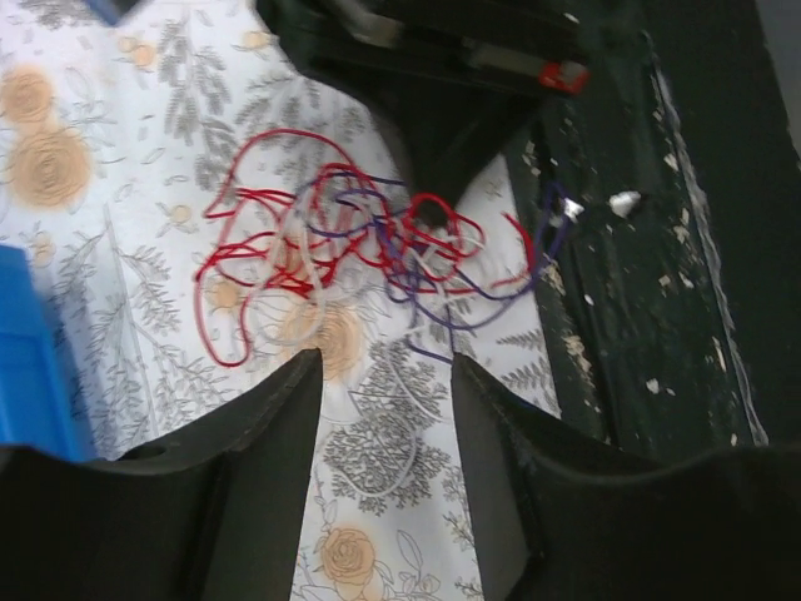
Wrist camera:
Robot self-check: advance 4.2cm in gripper direction; still short of the blue bin seen at (x=34, y=406)? -> Nope.
To center the gripper on the blue bin seen at (x=34, y=406), go left or right? -> Left.
